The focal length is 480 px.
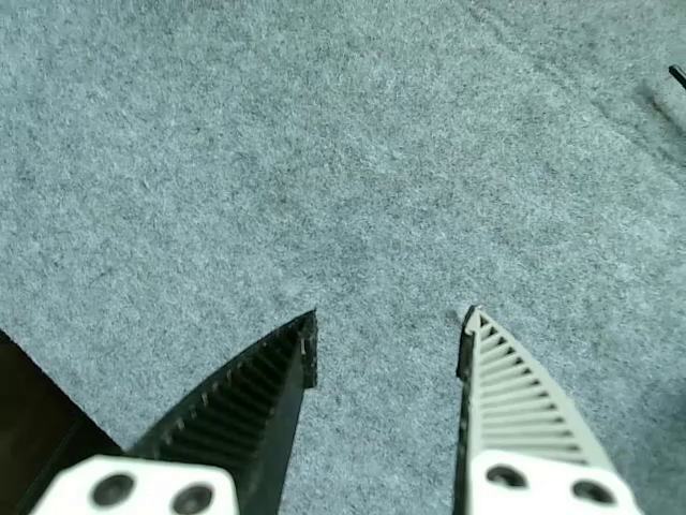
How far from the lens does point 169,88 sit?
0.866ft

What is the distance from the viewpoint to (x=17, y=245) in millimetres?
283

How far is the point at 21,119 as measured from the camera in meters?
0.279

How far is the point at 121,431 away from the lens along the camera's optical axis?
0.278 m

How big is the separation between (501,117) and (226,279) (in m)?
0.165

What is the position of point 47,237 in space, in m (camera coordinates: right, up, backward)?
(-0.170, 0.012, -0.280)

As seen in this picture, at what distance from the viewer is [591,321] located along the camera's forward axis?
0.236 meters

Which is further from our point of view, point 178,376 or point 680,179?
point 178,376

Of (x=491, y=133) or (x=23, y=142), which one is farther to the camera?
(x=23, y=142)

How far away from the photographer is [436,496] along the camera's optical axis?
25.3 centimetres

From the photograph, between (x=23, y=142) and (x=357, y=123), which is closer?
(x=357, y=123)

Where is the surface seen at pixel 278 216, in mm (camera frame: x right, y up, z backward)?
(-35, 22, -258)

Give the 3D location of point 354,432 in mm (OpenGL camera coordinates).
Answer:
(6, -93, -258)

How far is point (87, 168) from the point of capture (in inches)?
10.78

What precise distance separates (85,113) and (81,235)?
0.069 metres

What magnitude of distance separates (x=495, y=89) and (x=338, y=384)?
0.170 metres

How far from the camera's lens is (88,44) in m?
0.270

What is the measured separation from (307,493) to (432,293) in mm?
128

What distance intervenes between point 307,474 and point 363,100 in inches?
7.91

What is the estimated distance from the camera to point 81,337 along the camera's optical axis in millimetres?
280

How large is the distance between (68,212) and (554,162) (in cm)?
26.3
